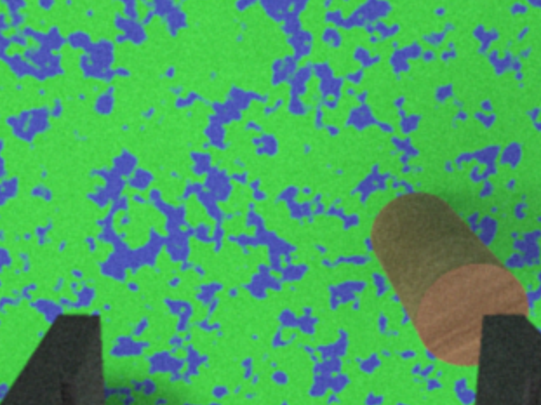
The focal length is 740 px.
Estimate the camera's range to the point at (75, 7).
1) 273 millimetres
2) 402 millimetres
1
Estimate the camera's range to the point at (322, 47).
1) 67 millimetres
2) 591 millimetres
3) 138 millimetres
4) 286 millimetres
4
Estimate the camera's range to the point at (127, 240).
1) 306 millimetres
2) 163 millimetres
1
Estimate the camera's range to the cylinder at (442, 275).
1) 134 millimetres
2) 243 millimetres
2
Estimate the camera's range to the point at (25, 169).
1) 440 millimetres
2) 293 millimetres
2
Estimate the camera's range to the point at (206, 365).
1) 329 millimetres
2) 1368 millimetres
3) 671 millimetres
1
